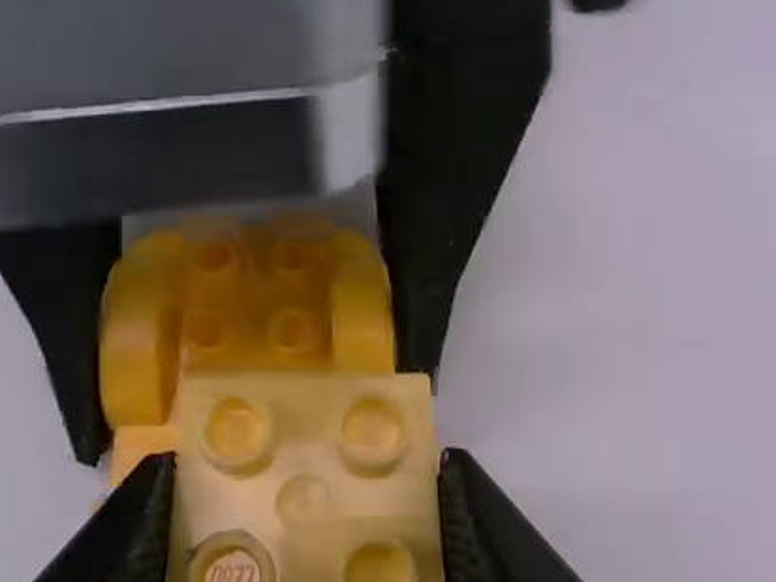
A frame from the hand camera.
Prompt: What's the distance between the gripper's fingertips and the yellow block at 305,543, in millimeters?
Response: 11 mm in a straight line.

